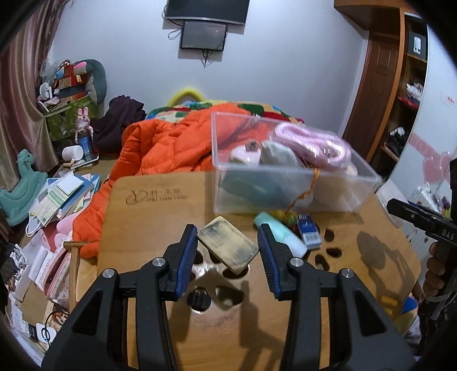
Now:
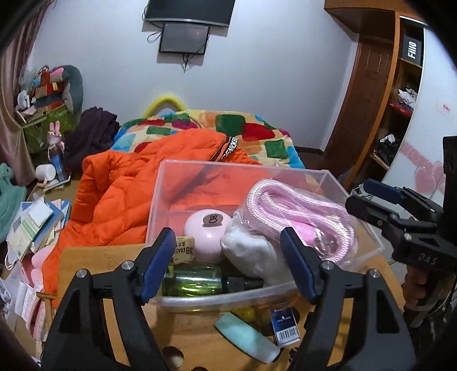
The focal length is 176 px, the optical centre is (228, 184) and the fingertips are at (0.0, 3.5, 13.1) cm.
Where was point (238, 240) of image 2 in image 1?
[272, 144]
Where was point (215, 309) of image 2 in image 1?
[252, 211]
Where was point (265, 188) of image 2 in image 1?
[286, 127]
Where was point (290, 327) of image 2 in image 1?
[313, 232]
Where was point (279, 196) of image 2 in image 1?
[296, 132]
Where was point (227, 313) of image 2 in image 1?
[263, 212]
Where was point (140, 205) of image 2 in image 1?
[188, 150]
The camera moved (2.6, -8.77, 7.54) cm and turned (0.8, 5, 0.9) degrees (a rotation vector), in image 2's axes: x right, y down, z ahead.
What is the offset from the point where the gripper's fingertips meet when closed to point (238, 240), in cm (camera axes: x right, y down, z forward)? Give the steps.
In image 1: (272, 144)
Lens distortion: small
With the camera's turn undone = (272, 144) rotated by (-0.8, -5, -0.9) degrees = (255, 147)
Shift in y = 147 - 240 = -93 px
Pixels from centre = 147 - 184 = -37 px
Depth = (focal length × move down - pixels from centre × move ahead) / shift = (176 × (-8.77) - (-37) × 7.54) / (-93) = (-1543.52 - (-278.98)) / (-93) = -1264.54 / (-93) = 13.6 cm
Right of the camera ≈ 0.8 cm
Down from the camera ≈ 4.5 cm
From the fingertips = (right, down, depth) - fingertips = (0.8, 4.5, 13.6) - (0.0, 3.5, 13.1) = (0.8, 1.0, 0.5) cm
Between the fingers? maybe
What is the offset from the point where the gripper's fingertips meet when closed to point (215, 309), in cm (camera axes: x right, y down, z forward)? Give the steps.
In image 1: (252, 211)
Lens distortion: too large to triangulate
Depth ≈ 14.0 cm
Right of the camera ≈ -1.3 cm
Down from the camera ≈ 12.2 cm
From the fingertips = (right, down, depth) - fingertips = (-1.3, 12.2, 14.0) - (0.0, 3.5, 13.1) = (-1.3, 8.7, 0.9) cm
Between the fingers? no
